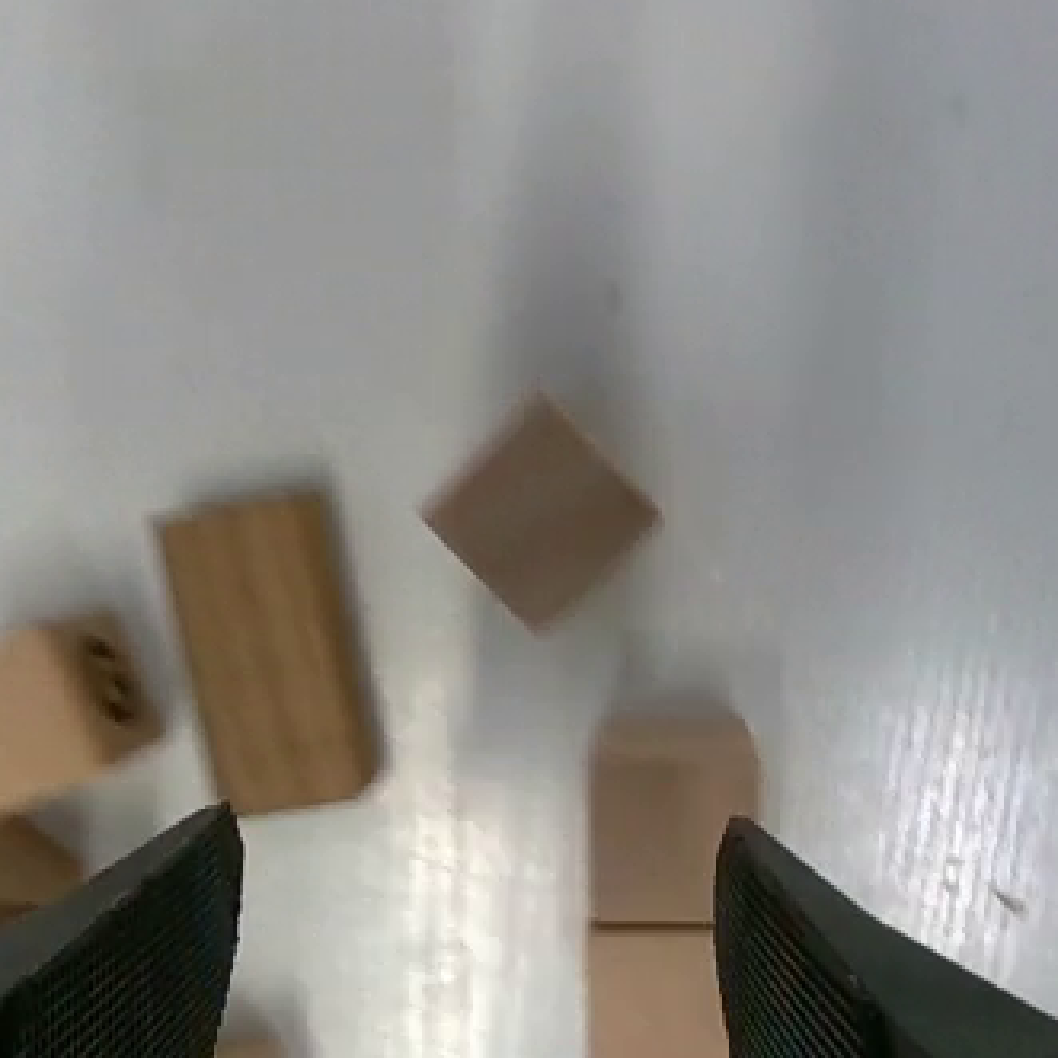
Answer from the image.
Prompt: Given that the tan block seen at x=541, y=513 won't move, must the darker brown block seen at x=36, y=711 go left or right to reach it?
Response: right

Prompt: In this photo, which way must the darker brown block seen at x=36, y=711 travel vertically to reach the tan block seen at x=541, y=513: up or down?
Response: up

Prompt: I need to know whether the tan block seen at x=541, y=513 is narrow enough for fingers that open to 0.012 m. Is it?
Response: no

